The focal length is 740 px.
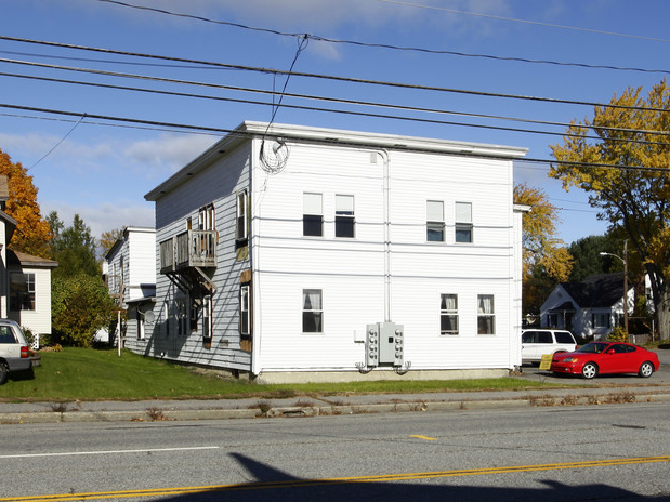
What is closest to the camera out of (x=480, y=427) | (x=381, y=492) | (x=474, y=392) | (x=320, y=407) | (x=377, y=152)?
(x=381, y=492)

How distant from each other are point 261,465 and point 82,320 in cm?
2992

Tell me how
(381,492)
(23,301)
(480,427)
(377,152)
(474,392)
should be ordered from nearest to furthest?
(381,492) < (480,427) < (474,392) < (377,152) < (23,301)

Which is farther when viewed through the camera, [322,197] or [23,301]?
[23,301]

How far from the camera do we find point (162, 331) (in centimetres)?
3455

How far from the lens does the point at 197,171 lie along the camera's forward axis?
2950 centimetres

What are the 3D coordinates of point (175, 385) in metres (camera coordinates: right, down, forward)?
(-4.80, 4.06, 22.27)

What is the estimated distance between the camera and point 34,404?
16.1 m

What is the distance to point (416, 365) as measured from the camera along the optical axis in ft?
82.5

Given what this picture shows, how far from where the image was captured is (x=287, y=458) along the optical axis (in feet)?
33.2

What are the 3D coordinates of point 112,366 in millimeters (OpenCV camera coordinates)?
(-7920, 4094, 26225)

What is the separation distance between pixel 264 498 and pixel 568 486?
11.3ft

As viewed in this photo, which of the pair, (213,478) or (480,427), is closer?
(213,478)

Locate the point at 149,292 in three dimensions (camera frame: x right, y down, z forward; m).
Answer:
(-10.90, 2.45, 43.51)

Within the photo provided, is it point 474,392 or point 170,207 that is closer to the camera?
point 474,392

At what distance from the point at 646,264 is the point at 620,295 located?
51.6ft

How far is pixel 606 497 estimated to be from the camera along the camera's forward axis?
25.9ft

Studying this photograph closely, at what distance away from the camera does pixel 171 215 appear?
33650 millimetres

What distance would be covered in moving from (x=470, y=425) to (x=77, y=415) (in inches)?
311

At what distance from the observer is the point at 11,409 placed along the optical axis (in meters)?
15.3

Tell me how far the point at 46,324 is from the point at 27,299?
1.34 metres

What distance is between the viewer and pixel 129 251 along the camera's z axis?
44.2 m

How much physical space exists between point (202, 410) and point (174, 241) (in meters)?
13.3
